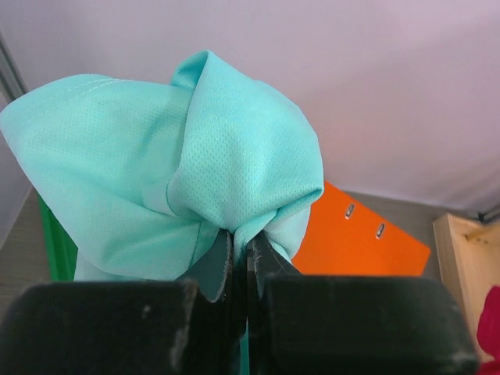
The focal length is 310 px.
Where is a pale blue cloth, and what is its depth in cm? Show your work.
Pixel: (143, 167)
Edge pixels: (40, 193), (317, 141)
Span in pixels = √((317 - 40)² + (193 - 141)²) = 282 px
Real span ≈ 12.2 cm
Distance = focal length × real span / span in pixels = 310 × 12.2 / 282 = 13.4 cm
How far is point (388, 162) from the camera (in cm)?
72.9
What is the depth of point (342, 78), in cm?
54.2
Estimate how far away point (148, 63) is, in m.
0.528
